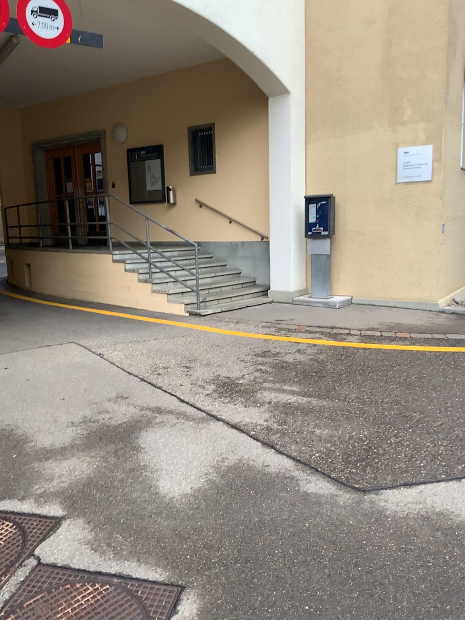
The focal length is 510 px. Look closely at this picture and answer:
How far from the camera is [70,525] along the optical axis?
8.44ft

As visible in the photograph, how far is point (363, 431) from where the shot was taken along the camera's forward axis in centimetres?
360

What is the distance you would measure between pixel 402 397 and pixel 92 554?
9.08ft

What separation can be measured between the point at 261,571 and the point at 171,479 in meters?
0.90

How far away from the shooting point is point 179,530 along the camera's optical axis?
2529 millimetres

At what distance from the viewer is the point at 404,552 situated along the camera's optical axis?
7.73 ft

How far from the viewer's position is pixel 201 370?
4.90m

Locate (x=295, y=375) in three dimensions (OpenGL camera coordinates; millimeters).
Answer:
(591, -667, -4750)

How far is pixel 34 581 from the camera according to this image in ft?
7.23

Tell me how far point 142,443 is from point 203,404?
0.76 m

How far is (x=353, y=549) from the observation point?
93.7 inches

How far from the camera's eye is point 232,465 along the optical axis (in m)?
3.16

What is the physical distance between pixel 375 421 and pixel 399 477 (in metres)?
0.77

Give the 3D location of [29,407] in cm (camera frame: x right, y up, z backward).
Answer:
(-159, -81, -403)

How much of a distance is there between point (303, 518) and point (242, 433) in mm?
1030

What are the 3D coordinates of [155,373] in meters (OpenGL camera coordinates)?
(-0.72, -0.65, -4.82)

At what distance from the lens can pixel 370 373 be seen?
479cm
